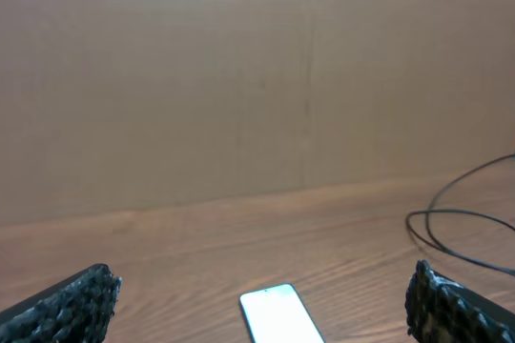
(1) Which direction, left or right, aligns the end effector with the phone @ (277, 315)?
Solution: From what I can see, right.
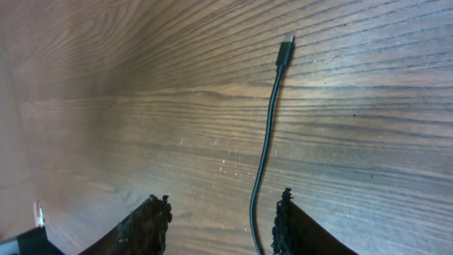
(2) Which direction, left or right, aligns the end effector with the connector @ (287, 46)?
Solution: From what I can see, right.
